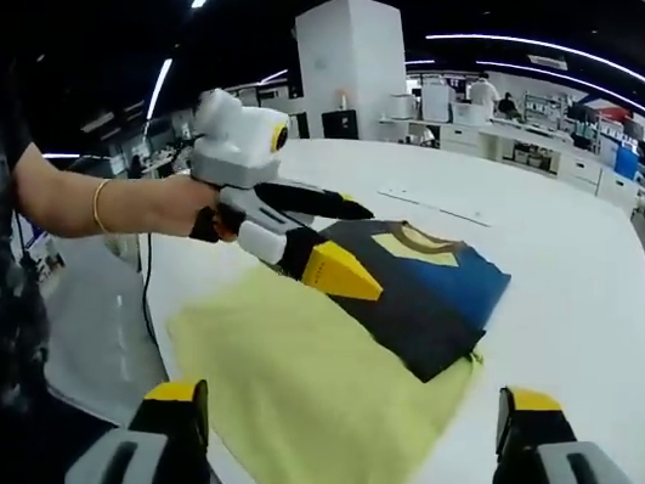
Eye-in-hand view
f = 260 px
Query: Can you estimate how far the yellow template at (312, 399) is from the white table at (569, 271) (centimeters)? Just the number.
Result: 44.6
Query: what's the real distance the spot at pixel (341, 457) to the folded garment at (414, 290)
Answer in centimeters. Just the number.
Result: 22.4
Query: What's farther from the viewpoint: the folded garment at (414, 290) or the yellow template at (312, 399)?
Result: folded garment
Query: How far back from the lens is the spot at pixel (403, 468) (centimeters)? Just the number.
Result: 13.9
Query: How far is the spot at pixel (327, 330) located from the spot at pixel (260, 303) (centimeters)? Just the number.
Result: 10.9
